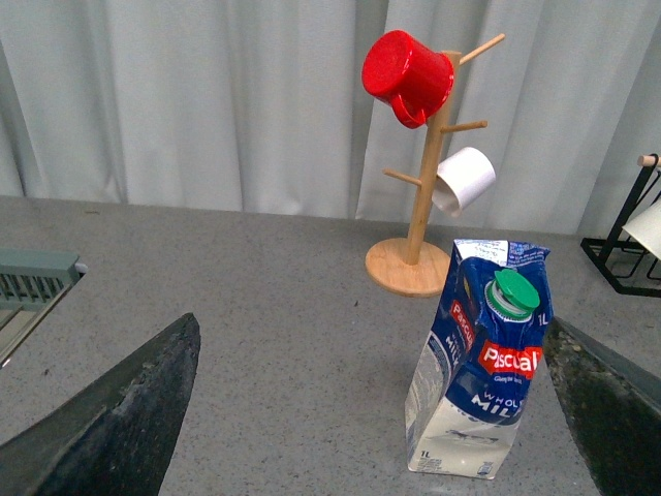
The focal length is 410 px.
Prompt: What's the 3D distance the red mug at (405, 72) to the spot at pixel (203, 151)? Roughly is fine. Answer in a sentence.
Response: Measured in 3D, the distance from the red mug at (405, 72) to the spot at pixel (203, 151) is 39 cm.

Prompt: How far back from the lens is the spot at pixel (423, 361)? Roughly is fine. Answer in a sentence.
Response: The spot at pixel (423, 361) lies at roughly 37 cm from the camera.

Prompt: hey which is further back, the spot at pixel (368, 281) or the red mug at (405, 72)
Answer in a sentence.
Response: Of the spot at pixel (368, 281) and the red mug at (405, 72), the one farther from the camera is the spot at pixel (368, 281).

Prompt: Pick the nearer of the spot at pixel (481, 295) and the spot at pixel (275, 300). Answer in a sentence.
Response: Of the spot at pixel (481, 295) and the spot at pixel (275, 300), the camera is closer to the spot at pixel (481, 295).

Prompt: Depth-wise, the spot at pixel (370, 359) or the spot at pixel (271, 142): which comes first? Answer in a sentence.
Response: In the depth comparison of the spot at pixel (370, 359) and the spot at pixel (271, 142), the closer one is the spot at pixel (370, 359).

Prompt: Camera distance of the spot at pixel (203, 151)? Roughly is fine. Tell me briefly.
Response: The depth of the spot at pixel (203, 151) is 67 cm.

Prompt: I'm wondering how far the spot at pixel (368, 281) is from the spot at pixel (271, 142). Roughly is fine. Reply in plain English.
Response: Straight-line distance, the spot at pixel (271, 142) to the spot at pixel (368, 281): 28 cm.

